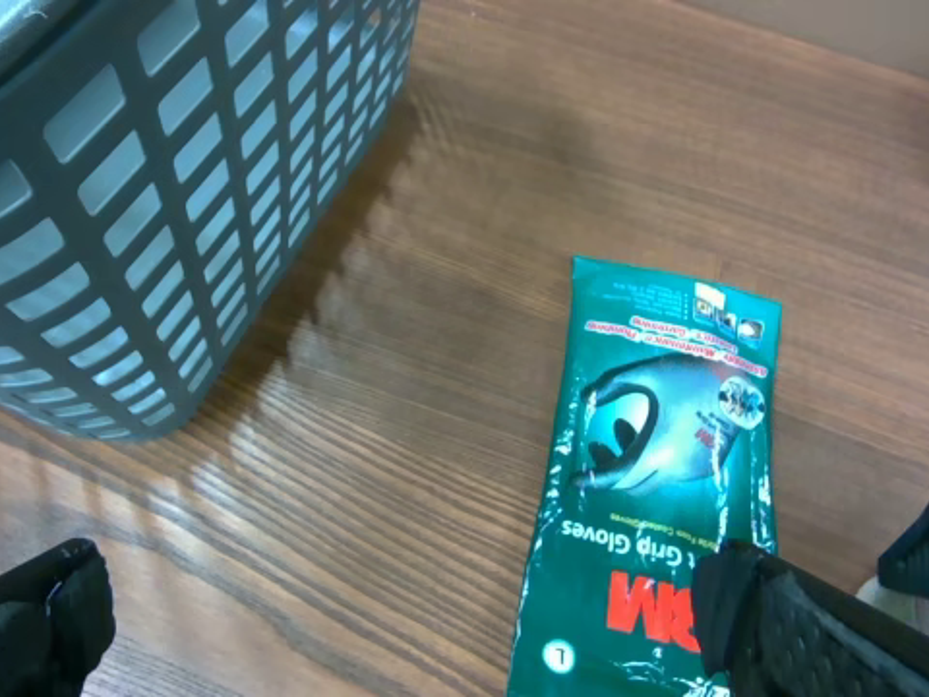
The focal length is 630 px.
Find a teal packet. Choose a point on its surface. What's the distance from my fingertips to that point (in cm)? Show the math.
Where the fingertips would meet: pixel (406, 572), depth ≈ 9.5 cm
Teal packet: pixel (657, 484), depth ≈ 35.3 cm
Ahead = object depth − fingertip depth = 35.3 − 9.5 = 25.8 cm
Right of the fingertips ≈ 13.9 cm
Down from the fingertips ≈ 4.2 cm
Distance = √(ahead² + right² + down²) = √(25.8² + 13.9² + 4.2²) = 29.6 cm
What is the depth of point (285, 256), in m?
0.369
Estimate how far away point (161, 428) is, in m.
0.333
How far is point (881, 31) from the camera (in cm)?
54.2
